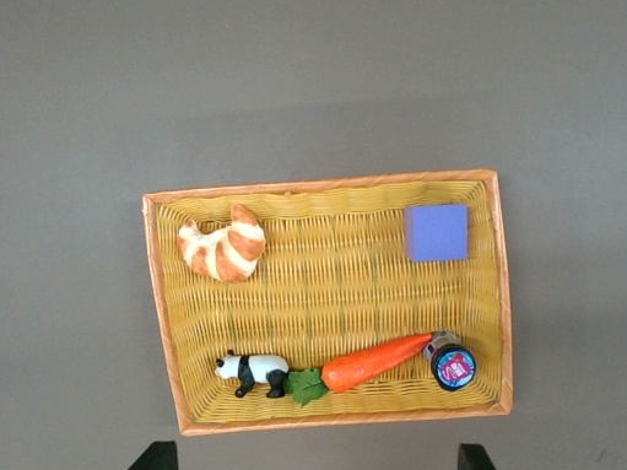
**Question:** Shifting my gaze from the toy panda located at (252,372) to the small jar located at (453,365) in this shot, do my eyes move left or right?
**Answer:** Right.

**Question:** Suppose a camera move to centre the purple block located at (437,232) is too small. Which side of centre will the purple block located at (437,232) still be on, left or right?
**Answer:** Right.

**Question:** If a robot that mixes up left and right were told to grab the one on the right in this view, which of the toy panda located at (252,372) or the carrot located at (373,362) would it grab?
**Answer:** The toy panda.

**Question:** In a left-to-right mirrored copy of this picture, which half holds the small jar located at (453,365): left or right?
**Answer:** Left.

